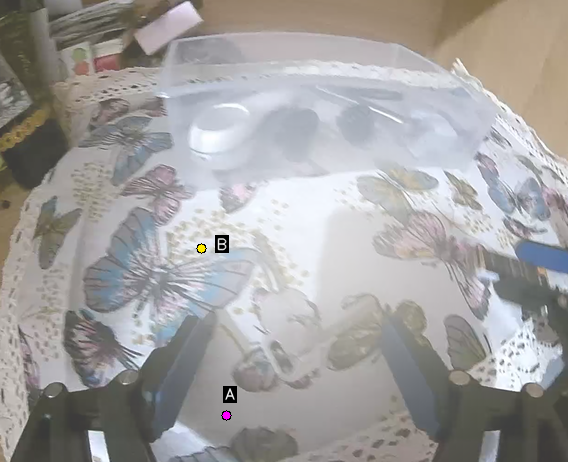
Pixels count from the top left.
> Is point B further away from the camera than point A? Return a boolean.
true
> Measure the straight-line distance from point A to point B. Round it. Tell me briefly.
It comes to 9 centimetres.
